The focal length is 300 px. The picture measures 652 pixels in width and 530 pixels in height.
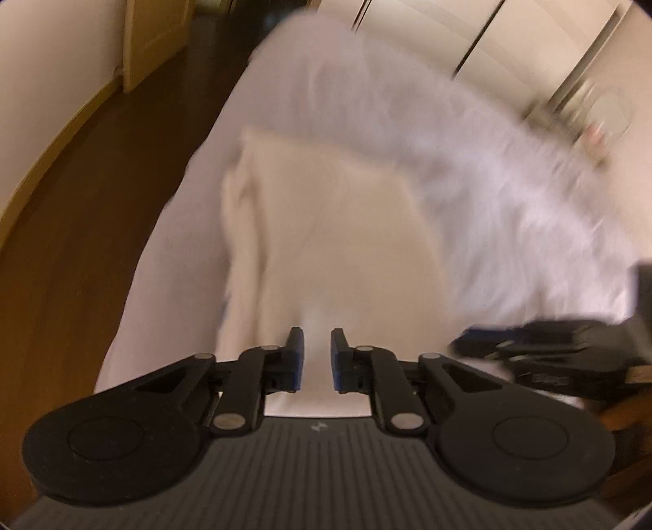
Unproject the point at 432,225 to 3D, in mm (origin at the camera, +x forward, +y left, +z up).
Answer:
(395, -153, 52)

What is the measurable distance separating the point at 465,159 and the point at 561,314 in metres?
0.364

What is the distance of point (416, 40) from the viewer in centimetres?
151.3

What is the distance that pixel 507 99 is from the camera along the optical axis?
1.716 m

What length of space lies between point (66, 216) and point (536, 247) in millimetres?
1340

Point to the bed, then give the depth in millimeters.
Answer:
[509, 195], 553 millimeters

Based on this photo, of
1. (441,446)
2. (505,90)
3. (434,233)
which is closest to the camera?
(441,446)

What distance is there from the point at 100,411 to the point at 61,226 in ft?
3.492

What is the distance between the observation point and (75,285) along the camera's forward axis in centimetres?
68.3

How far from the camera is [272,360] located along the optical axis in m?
0.104

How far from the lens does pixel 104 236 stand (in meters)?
0.786

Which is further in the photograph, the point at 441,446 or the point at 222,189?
the point at 222,189

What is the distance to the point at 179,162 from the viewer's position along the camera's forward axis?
3.360 feet

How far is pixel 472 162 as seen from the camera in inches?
20.27

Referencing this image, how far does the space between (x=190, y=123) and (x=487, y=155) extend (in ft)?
3.794

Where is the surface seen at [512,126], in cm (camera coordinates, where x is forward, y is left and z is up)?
(93.7, -76.0, 53.9)

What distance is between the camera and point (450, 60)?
5.174 ft

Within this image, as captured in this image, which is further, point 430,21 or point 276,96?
point 430,21
